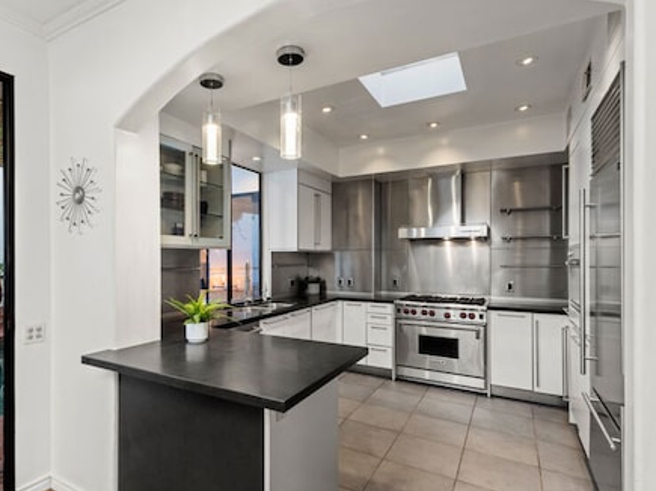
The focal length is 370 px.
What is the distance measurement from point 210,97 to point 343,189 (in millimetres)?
3159

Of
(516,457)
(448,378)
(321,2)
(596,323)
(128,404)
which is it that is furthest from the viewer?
(448,378)

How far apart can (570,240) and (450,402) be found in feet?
6.33

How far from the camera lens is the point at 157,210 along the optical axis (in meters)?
2.16

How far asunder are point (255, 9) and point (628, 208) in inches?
57.8

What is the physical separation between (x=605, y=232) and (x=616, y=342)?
1.82 ft

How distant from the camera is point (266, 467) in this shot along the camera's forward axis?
1435mm

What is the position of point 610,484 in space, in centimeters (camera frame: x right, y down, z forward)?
(138, 121, 205)

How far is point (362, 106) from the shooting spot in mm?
3678

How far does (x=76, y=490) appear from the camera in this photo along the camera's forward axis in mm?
1923

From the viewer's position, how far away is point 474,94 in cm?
356

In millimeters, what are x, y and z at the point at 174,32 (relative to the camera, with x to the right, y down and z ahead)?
(-761, -1035, 1753)

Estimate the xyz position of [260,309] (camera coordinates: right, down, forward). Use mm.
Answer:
(-754, 692, 3865)

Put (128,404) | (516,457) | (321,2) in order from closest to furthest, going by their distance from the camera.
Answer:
(321,2)
(128,404)
(516,457)

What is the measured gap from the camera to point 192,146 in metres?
2.91

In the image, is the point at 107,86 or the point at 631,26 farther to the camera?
the point at 107,86

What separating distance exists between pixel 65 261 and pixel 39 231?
9.9 inches

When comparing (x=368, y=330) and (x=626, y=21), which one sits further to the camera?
(x=368, y=330)

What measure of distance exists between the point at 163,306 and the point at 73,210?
44.1 inches

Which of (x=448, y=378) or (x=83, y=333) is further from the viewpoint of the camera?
(x=448, y=378)

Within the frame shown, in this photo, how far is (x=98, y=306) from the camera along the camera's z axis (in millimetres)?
1918

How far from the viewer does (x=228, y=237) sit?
10.6 ft

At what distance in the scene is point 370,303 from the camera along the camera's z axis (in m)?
4.85
